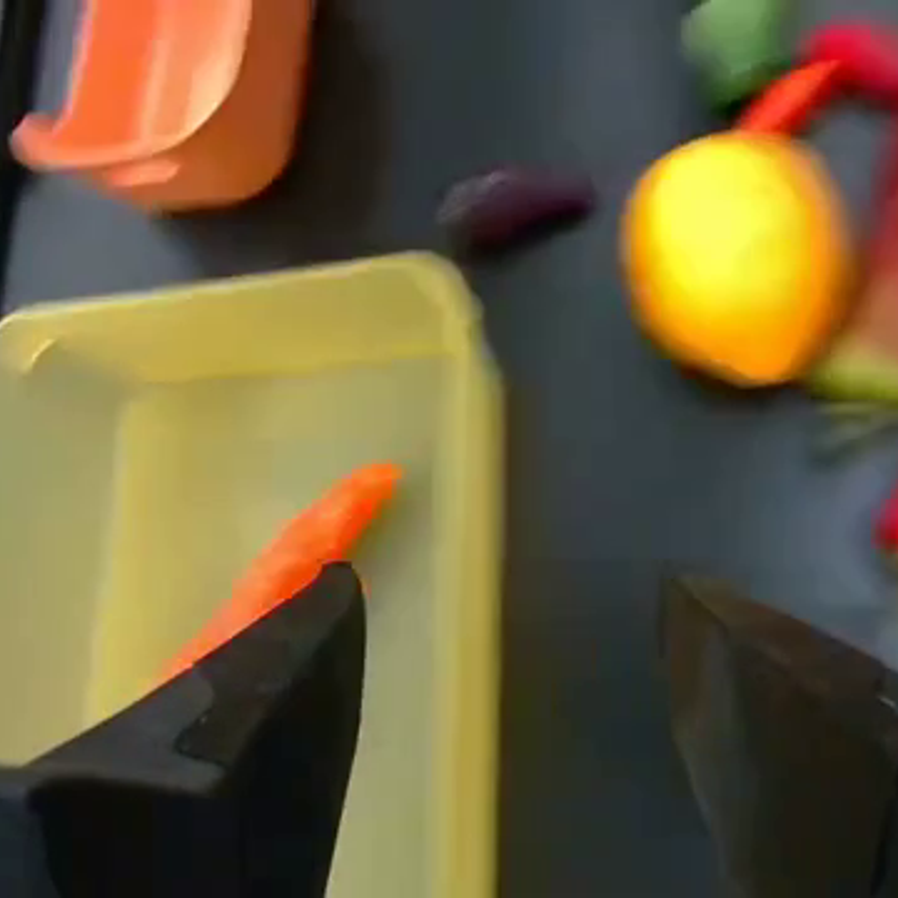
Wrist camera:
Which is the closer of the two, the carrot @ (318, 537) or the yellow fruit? the yellow fruit
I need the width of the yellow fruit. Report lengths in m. 0.063 m
